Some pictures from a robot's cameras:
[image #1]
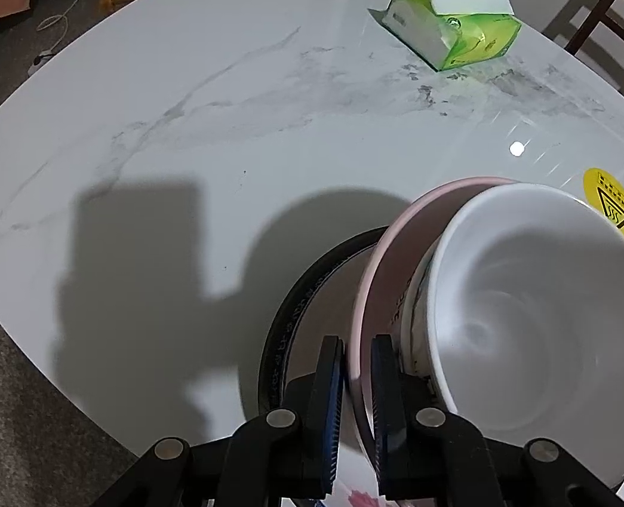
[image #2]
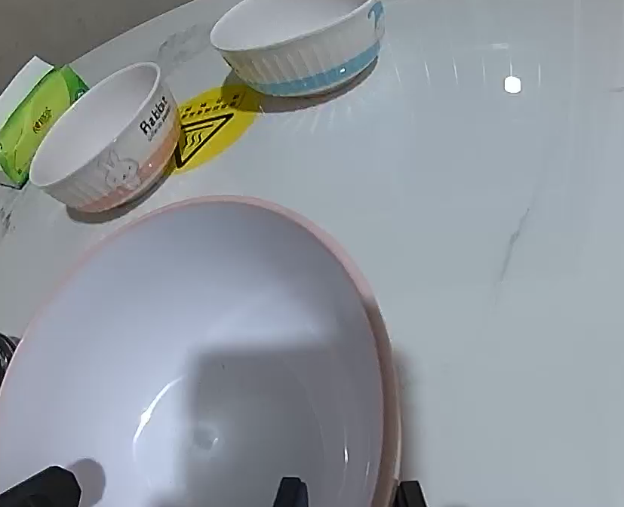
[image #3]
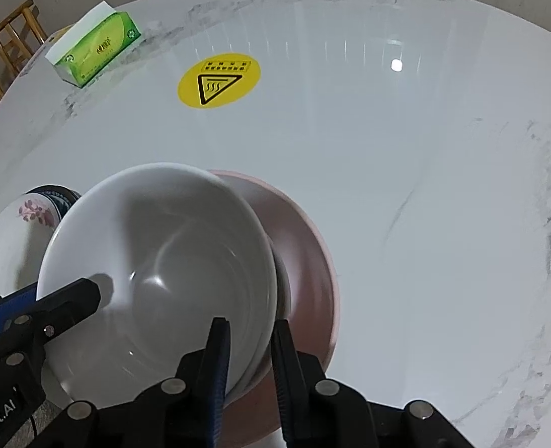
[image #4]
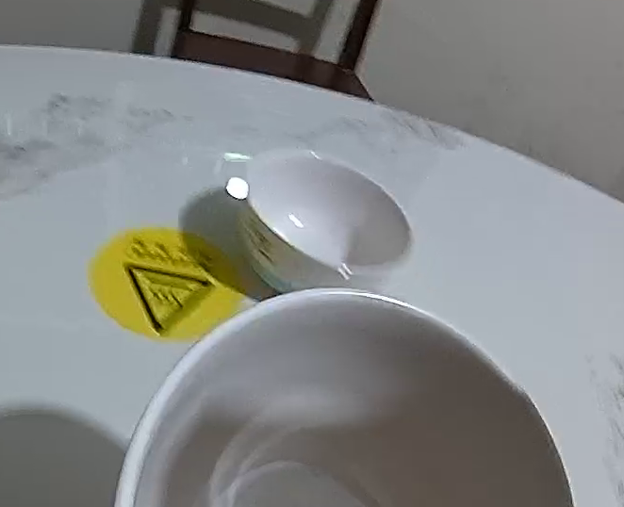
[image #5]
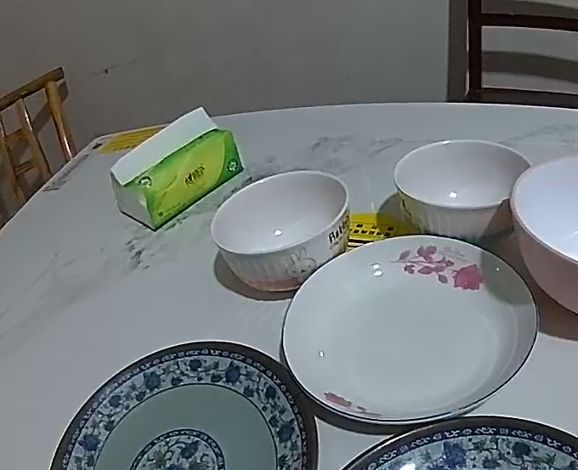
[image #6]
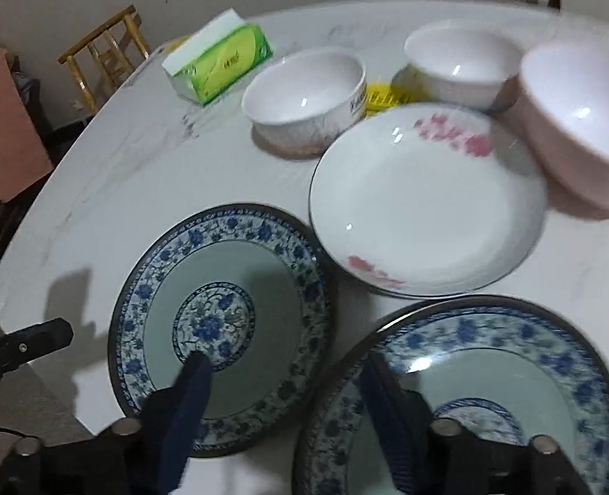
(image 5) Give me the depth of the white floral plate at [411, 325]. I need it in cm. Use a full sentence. The camera depth at the white floral plate at [411, 325] is 36.7cm.
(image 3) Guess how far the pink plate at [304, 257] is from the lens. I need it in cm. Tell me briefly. The pink plate at [304, 257] sits 14.6cm from the camera.
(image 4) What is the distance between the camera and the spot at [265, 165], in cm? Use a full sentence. The z-distance from the camera to the spot at [265, 165] is 38.5cm.
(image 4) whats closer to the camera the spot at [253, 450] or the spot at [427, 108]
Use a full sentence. Between the spot at [253, 450] and the spot at [427, 108], the one more in the foreground is the spot at [253, 450].
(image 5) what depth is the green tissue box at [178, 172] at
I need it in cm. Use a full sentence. The green tissue box at [178, 172] appears at a camera distance of 57.6cm.
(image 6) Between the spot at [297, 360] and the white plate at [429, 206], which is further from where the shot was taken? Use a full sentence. Between the white plate at [429, 206] and the spot at [297, 360], the one lying at greater depth is the white plate at [429, 206].
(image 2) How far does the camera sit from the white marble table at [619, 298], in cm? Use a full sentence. From where the picture was taken, the white marble table at [619, 298] is about 16.7cm away.
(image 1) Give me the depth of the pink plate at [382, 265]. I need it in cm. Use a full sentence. The range from the camera to the pink plate at [382, 265] is 13.0cm.
